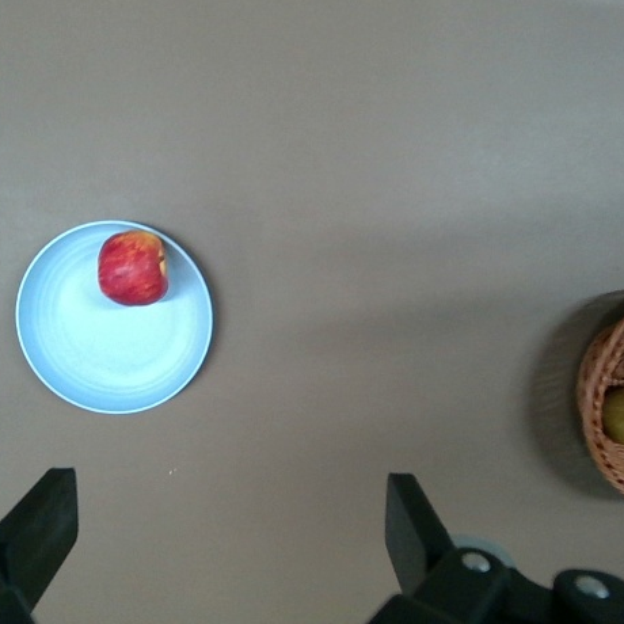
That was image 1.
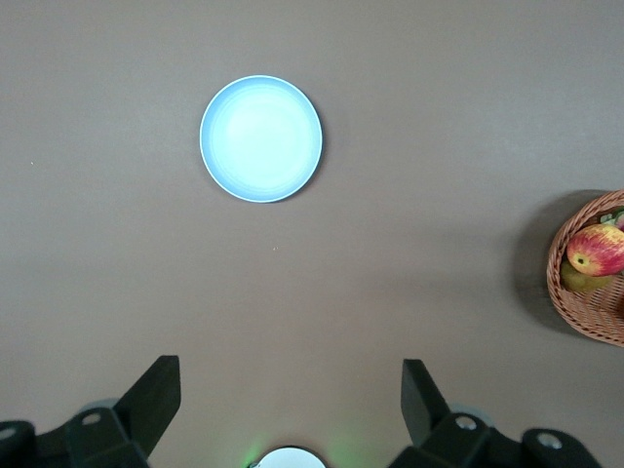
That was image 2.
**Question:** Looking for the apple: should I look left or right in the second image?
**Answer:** Right.

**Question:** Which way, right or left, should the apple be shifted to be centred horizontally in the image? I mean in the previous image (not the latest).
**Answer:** Right.

